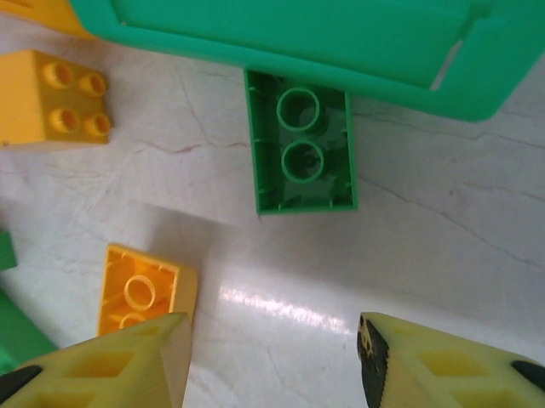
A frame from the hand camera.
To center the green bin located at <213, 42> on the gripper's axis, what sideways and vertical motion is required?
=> Left by 1.8 centimeters, up by 7.2 centimeters.
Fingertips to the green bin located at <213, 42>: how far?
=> ~8.5 centimeters.
